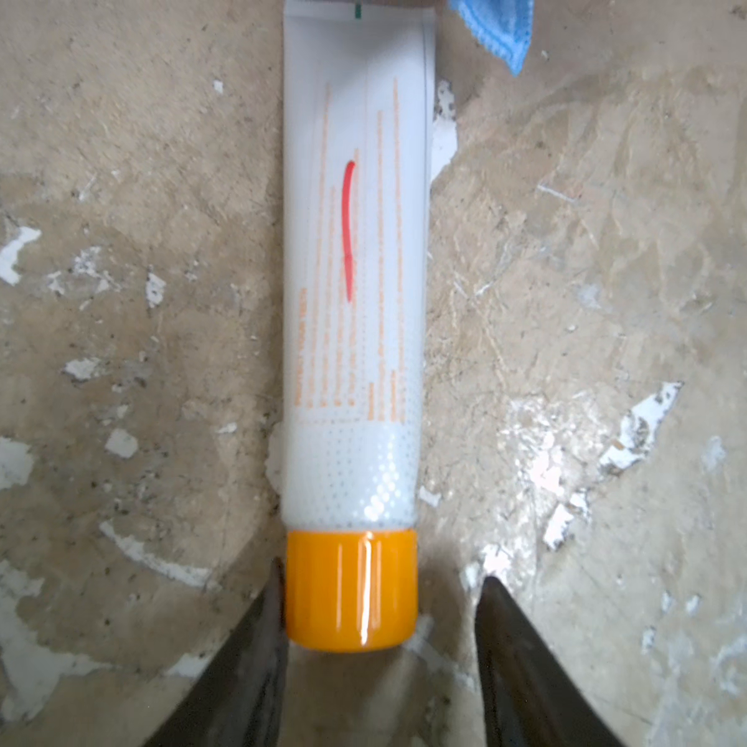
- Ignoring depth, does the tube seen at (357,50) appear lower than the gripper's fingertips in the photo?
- No.
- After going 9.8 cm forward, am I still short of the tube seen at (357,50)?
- no
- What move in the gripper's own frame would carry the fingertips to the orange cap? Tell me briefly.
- Should be 0.8 cm left, 1.3 cm up and 0.2 cm back.
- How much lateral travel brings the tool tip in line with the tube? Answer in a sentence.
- My estimate is 0.8 cm left.
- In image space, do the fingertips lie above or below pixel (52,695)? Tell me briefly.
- In the photo, the fingertips are above pixel (52,695).
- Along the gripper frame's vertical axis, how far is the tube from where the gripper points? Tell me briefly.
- A correction of 10.8 cm up.
